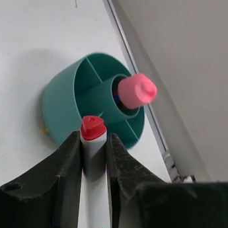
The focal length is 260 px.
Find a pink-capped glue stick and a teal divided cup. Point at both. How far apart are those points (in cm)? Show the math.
Pink-capped glue stick: pixel (137, 89), depth ~ 32.7 cm
Teal divided cup: pixel (65, 102), depth ~ 33.4 cm
Offset across the image ~ 9.4 cm
Depth offset = 33.4 - 32.7 = 0.7 cm
Distance = sqrt(offset across the image**2 + depth offset**2) = sqrt(9.4**2 + 0.7**2) = 9.4 cm
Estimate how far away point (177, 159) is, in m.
0.664
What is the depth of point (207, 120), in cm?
61.1
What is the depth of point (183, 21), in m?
0.588
